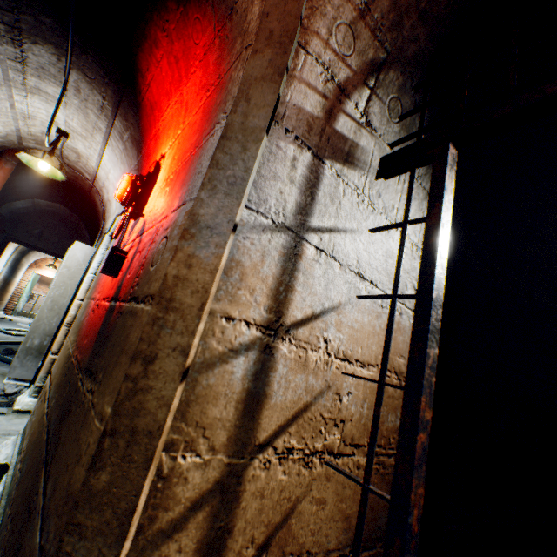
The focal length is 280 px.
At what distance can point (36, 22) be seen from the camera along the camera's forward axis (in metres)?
2.05

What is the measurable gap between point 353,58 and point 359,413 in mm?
1427

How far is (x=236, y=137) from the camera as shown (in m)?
0.88

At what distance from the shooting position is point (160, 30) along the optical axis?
67.2 inches

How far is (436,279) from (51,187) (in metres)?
6.44

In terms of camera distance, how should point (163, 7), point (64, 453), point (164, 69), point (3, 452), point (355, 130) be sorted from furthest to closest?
point (3, 452) > point (164, 69) > point (163, 7) > point (355, 130) > point (64, 453)

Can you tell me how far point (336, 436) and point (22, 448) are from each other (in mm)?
2081

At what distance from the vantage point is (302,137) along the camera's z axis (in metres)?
0.98

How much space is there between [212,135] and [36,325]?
3787 millimetres

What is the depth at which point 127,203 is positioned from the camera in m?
1.66

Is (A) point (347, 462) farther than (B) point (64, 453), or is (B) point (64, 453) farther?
(A) point (347, 462)

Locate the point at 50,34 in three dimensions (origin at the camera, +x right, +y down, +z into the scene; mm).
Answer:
(-1748, -1868, 2131)

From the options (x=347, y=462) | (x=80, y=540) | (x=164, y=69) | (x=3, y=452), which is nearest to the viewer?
(x=80, y=540)

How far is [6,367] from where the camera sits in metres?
4.39

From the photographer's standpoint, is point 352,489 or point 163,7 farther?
point 163,7

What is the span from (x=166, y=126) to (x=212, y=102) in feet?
3.01

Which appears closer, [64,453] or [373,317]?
[64,453]

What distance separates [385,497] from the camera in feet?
2.57

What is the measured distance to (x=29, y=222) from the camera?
624 cm

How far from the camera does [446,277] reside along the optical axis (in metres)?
1.71

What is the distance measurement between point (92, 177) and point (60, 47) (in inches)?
80.3

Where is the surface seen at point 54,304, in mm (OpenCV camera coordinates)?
(-2829, 324, 3516)

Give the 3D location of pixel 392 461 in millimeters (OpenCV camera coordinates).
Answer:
(496, 800, 1217)
